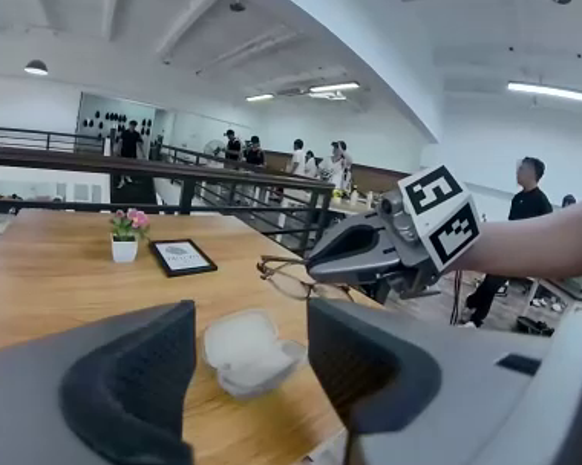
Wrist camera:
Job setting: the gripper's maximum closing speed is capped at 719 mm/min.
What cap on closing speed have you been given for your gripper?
719 mm/min

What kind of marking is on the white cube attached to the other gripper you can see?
Black-and-white square tag markers

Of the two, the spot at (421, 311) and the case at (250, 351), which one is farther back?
Farther: the spot at (421, 311)

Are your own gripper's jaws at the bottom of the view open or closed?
Open

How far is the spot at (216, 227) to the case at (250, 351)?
Roughly 0.70 m in a straight line.

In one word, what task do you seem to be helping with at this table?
Packing

